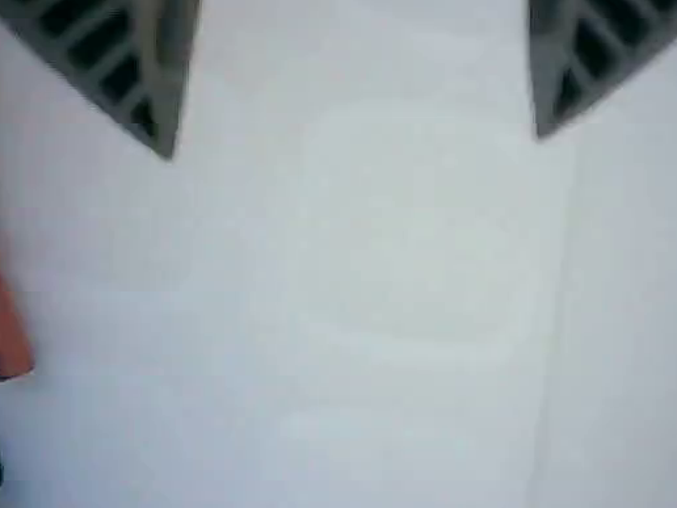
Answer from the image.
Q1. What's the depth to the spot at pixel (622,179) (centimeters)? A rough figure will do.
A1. 28 cm

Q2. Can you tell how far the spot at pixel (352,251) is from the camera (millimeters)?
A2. 284 mm

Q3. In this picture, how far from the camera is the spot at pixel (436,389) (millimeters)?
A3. 276 mm

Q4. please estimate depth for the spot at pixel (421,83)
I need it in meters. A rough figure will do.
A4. 0.29 m

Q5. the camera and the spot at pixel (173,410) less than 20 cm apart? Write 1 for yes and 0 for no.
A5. 0

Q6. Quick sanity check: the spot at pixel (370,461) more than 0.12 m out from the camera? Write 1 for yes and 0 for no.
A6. 1

